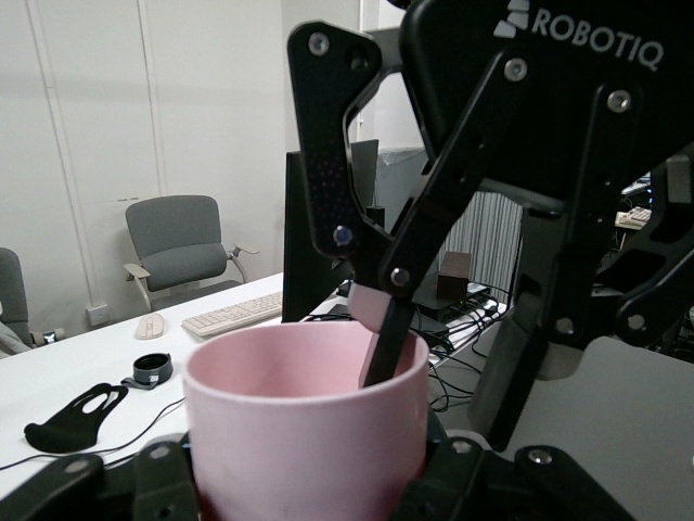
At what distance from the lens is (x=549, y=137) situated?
0.116 m

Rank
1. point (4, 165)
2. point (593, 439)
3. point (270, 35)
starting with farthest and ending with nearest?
point (270, 35) > point (4, 165) > point (593, 439)

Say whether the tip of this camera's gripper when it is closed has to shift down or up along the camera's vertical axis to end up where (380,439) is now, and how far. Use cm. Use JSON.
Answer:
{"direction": "up", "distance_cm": 2.3}

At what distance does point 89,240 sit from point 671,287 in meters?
2.259

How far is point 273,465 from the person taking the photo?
8.9 centimetres

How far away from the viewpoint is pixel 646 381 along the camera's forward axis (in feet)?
2.908

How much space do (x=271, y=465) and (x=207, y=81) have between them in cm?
243.1

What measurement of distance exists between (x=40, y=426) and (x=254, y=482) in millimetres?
834

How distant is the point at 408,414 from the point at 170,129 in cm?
232.3

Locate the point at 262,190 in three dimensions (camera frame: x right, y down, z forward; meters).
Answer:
(-0.540, -0.459, 2.594)

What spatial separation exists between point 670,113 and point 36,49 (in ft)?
7.211

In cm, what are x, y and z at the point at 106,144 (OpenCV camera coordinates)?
(-111.9, -55.1, 191.4)

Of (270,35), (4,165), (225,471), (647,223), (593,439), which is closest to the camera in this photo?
(225,471)

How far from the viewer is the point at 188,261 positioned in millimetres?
2057

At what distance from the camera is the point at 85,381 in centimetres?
85.2

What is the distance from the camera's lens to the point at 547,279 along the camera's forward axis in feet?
0.410

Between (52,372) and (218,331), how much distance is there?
34.9 cm

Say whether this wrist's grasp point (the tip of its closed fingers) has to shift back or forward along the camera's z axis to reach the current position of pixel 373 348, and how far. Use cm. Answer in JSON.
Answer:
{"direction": "back", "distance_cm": 4.3}

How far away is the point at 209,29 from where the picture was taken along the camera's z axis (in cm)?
212.6

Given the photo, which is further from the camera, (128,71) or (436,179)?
(128,71)

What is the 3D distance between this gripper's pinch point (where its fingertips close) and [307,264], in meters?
0.638

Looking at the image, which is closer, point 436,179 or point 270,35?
point 436,179

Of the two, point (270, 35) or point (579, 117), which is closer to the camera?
point (579, 117)

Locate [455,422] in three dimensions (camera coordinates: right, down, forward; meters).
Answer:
(0.189, 0.282, 0.750)

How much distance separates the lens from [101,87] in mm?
1844

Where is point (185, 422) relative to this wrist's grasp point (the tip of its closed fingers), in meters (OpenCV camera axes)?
(-0.283, 0.219, 0.581)

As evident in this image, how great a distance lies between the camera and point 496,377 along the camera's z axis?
5.66 inches
